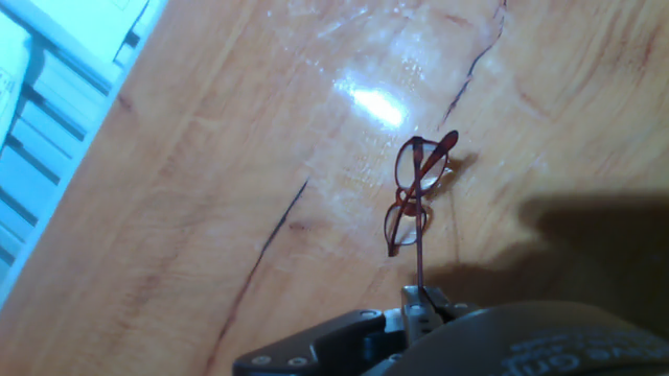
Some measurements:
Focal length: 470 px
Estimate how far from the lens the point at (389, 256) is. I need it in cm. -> About 34.4 cm.
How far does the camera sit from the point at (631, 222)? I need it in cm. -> About 30.8 cm.
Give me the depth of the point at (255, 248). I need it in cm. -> About 36.6 cm.
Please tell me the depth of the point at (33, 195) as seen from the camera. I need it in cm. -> About 40.7 cm.
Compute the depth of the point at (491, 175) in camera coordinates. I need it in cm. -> About 32.4 cm.
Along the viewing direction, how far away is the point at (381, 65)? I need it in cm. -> About 33.3 cm.
